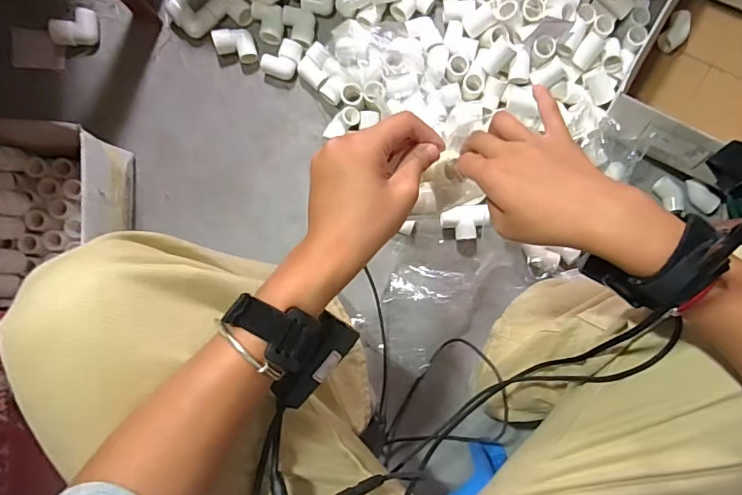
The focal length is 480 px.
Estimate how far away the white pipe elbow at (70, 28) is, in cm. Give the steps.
Edge pixels: (47, 27), (99, 28)
True size ≈ 7.4 cm
Size in pixels = √((99 − 47)² + (28 − 27)²) = 52 px
Distance from the camera = focal length × true size ÷ size in pixels = 480 × 7.4 ÷ 52 = 68.3 cm
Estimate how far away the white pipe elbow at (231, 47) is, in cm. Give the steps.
Edge pixels: (213, 47), (257, 47)
True size ≈ 6.3 cm
Size in pixels = 257 − 213 = 44 px
Distance from the camera = focal length × true size ÷ size in pixels = 480 × 6.3 ÷ 44 = 68.7 cm
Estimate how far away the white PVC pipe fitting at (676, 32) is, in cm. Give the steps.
Edge pixels: (689, 10), (663, 53)
True size ≈ 7.9 cm
Size in pixels = √((689 − 663)² + (53 − 10)²) = 50 px
Distance from the camera = focal length × true size ÷ size in pixels = 480 × 7.9 ÷ 50 = 75.8 cm
